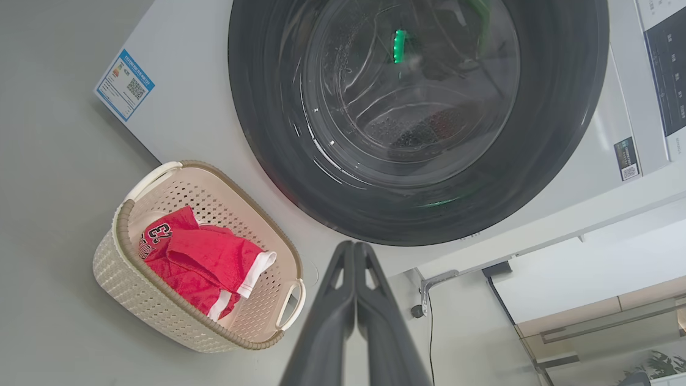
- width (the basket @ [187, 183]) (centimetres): 26.8
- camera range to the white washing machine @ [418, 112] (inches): 18.8
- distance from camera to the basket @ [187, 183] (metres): 0.465
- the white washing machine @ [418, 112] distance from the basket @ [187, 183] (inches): 15.0
